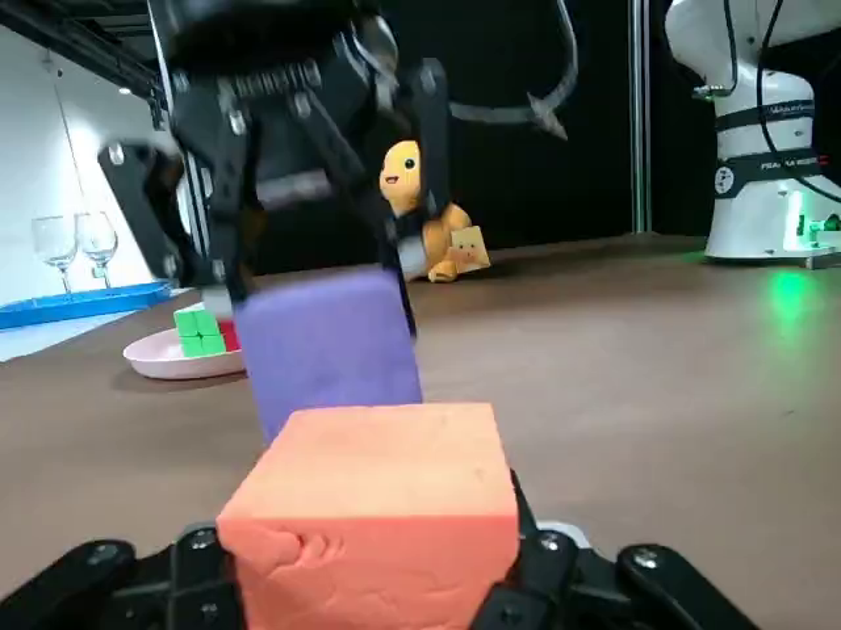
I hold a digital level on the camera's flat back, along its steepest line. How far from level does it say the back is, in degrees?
78
